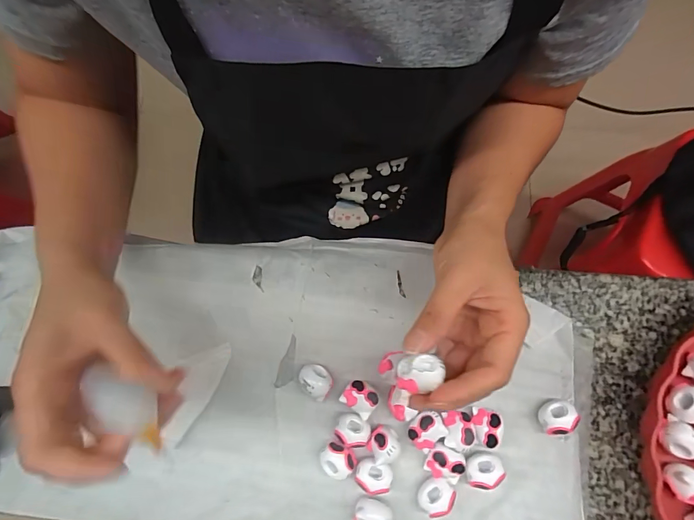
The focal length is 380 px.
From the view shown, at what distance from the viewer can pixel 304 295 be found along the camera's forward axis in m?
0.310

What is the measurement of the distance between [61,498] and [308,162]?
31.8 cm

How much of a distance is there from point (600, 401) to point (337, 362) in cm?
19.9

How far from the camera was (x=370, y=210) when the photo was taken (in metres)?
0.378

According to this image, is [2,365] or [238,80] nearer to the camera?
[238,80]

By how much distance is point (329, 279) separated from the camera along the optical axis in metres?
0.314

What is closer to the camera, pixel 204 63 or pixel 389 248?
pixel 204 63

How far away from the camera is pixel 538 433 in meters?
0.282

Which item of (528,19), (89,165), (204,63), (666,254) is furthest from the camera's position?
(666,254)

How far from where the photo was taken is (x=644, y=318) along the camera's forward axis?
0.989 feet

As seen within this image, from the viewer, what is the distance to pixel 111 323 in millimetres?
204

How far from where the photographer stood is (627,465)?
275 millimetres

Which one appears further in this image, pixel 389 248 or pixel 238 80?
pixel 389 248

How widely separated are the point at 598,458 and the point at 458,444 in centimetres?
11.0

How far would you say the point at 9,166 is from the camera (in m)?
1.399

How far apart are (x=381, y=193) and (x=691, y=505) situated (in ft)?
1.054

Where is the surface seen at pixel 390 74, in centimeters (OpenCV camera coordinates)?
(2.7, -11.6, 23.8)

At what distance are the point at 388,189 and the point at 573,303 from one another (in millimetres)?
183

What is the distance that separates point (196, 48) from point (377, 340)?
231mm

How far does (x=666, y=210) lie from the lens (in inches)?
23.15

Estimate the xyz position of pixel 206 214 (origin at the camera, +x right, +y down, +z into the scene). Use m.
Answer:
(-0.172, -0.056, 0.465)

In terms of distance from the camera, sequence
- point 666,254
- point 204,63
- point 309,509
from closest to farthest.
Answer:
point 204,63, point 309,509, point 666,254

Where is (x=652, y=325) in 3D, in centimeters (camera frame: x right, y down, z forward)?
(24.0, 5.2, 30.0)
